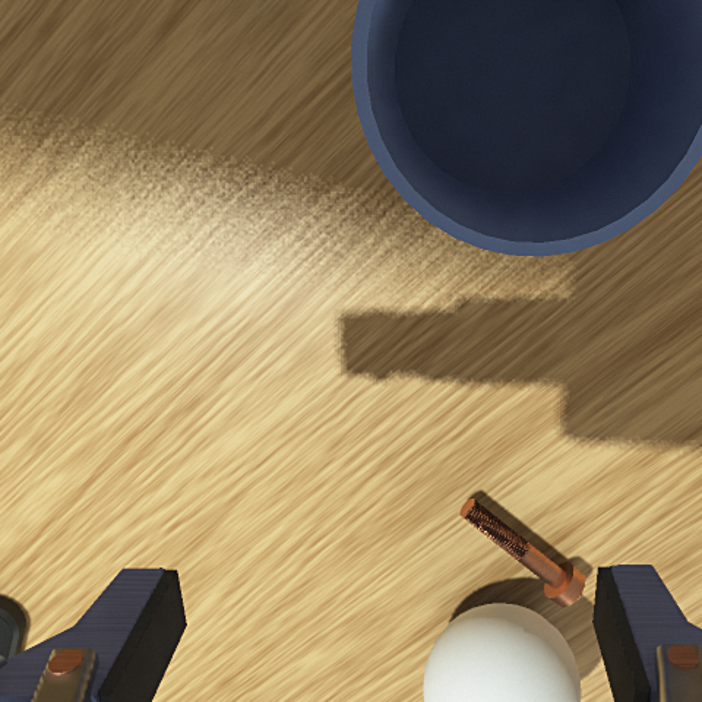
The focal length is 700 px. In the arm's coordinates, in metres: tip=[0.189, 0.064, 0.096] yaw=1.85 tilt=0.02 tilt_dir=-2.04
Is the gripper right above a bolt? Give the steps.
Bolt: at (556, 575)
Spot straight below the gripper: (418, 361)
Offset right in the picture ~ 0.050 m
Offset up in the picture ~ -0.081 m
Picture right, in the arm's axes = (cos(yaw), sin(yaw)) = (cos(1.85), sin(1.85)) = (-0.276, 0.961)
Picture up, in the arm's axes = (-sin(yaw), cos(yaw)) = (-0.961, -0.276)
Move = offset right * picture right + offset up * picture up = 0.050 * (-0.276, 0.961) + (-0.081) * (-0.961, -0.276) = (0.064, 0.070) m
New position = tip + move = (0.189, 0.064) + (0.064, 0.070) = (0.253, 0.134) m
Length of the move = sqrt(0.064**2 + 0.070**2) = 0.095 m
Lined up (within 0.02 m)? 0.095 >= 0.02, so no
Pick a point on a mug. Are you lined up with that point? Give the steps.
Mug: at (538, 111)
Spot straight below the gripper: (418, 361)
Offset right in the picture ~ 0.038 m
Offset up in the picture ~ 0.081 m
Picture right, in the arm's axes = (cos(yaw), sin(yaw)) = (cos(1.85), sin(1.85)) = (-0.276, 0.961)
Picture up, in the arm's axes = (-sin(yaw), cos(yaw)) = (-0.961, -0.276)
Move = offset right * picture right + offset up * picture up = 0.038 * (-0.276, 0.961) + 0.081 * (-0.961, -0.276) = (-0.088, 0.014) m
New position = tip + move = (0.189, 0.064) + (-0.088, 0.014) = (0.101, 0.078) m
Length of the move = sqrt((-0.088)**2 + 0.014**2) = 0.089 m
Lined up (within 0.02 m)? 0.089 >= 0.02, so no
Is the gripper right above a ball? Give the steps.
Ball: at (500, 658)
Spot straight below the gripper: (418, 361)
Offset right in the picture ~ 0.027 m
Offset up in the picture ~ -0.090 m
Picture right, in the arm's axes = (cos(yaw), sin(yaw)) = (cos(1.85), sin(1.85)) = (-0.276, 0.961)
Picture up, in the arm's axes = (-sin(yaw), cos(yaw)) = (-0.961, -0.276)
Move = offset right * picture right + offset up * picture up = 0.027 * (-0.276, 0.961) + (-0.090) * (-0.961, -0.276) = (0.079, 0.051) m
New position = tip + move = (0.189, 0.064) + (0.079, 0.051) = (0.268, 0.115) m
Length of the move = sqrt(0.079**2 + 0.051**2) = 0.094 m
Lined up (within 0.02 m)? 0.094 >= 0.02, so no
